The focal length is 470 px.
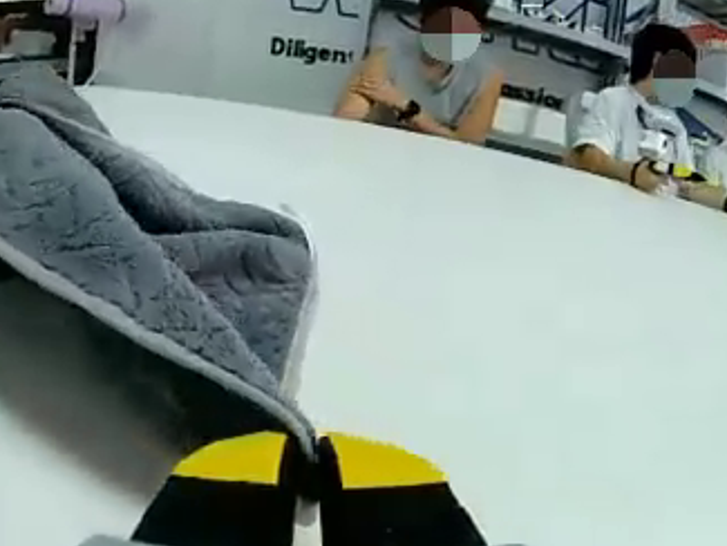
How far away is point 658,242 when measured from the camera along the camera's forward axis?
1.905 ft

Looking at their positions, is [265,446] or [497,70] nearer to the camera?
[265,446]

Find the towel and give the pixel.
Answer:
(95, 236)

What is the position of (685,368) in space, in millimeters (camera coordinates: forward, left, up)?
(281, -235, -77)

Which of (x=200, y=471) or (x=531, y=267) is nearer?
(x=200, y=471)

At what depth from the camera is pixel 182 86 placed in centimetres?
297.1

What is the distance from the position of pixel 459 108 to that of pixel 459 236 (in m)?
1.307

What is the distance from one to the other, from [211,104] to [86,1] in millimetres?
2052

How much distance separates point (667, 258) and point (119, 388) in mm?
599

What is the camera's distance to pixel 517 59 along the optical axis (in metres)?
2.543

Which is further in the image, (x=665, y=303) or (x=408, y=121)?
(x=408, y=121)

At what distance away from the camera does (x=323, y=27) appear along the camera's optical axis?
2.957 metres

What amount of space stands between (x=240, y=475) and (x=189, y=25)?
3.434 m

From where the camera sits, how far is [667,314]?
14.27 inches

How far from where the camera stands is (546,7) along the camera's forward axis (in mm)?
2436

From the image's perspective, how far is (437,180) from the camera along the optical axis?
2.176 ft

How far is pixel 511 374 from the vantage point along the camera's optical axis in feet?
0.835

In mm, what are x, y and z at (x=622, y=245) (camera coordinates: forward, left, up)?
(530, -327, 24)
